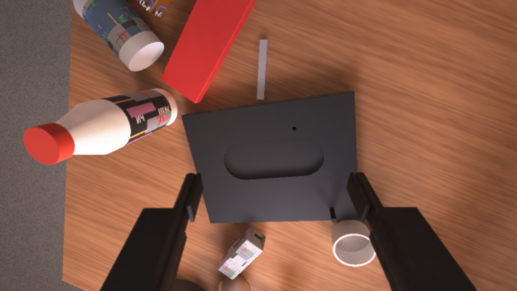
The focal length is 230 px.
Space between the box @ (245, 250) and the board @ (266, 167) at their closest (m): 0.017
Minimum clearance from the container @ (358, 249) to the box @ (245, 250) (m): 0.097
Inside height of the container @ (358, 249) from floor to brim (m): 0.023
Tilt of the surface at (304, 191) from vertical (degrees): 90
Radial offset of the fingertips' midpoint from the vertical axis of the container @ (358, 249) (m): 0.187
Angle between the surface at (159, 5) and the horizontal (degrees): 89
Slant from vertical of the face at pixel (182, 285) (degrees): 0
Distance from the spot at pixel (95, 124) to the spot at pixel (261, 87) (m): 0.173
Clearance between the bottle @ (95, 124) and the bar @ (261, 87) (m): 0.111
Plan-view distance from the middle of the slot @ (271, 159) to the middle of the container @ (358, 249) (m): 0.162
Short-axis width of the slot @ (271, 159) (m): 0.053
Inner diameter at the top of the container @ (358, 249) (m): 0.049
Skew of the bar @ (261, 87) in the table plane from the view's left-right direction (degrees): 87
